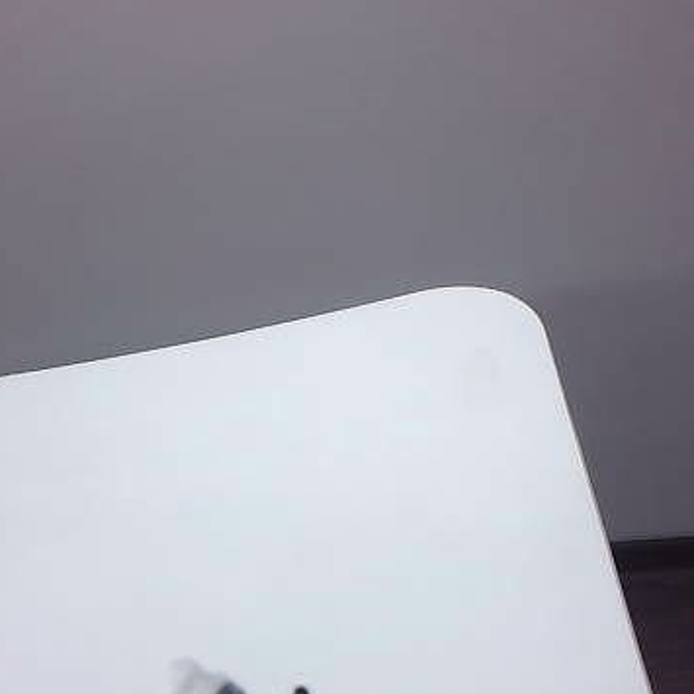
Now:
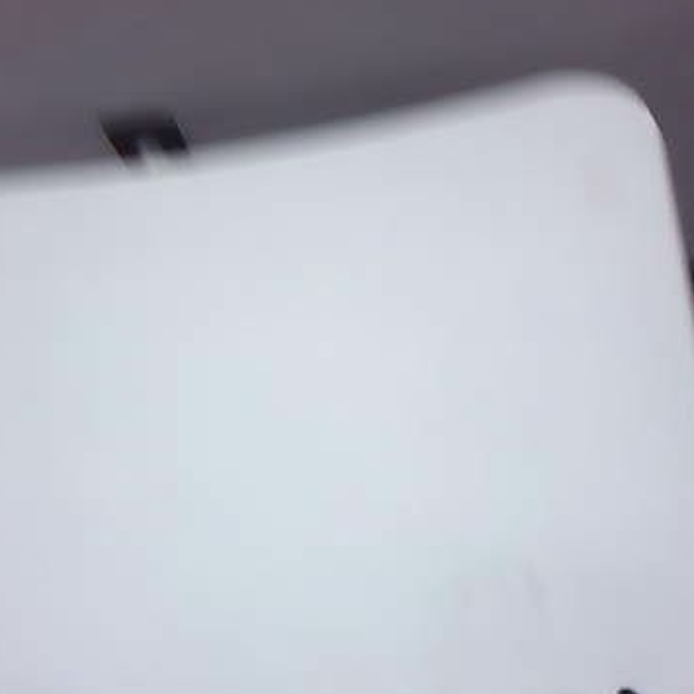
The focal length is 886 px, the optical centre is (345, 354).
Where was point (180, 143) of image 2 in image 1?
hidden
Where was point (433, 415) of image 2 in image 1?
[251, 643]
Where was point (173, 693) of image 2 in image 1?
out of view
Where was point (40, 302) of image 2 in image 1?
out of view
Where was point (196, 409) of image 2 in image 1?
out of view
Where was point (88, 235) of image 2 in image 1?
out of view
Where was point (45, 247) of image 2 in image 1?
out of view
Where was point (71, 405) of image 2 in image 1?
out of view
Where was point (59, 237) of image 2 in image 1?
out of view
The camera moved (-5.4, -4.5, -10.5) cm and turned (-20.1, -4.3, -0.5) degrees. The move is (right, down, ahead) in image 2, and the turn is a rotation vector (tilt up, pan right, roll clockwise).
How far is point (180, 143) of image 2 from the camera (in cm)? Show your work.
Same point in image 1: hidden, so can't triangulate
Estimated depth ≈ 102.6 cm
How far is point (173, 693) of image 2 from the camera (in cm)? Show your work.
Same point in image 1: out of view, so can't triangulate
Estimated depth ≈ 41.2 cm
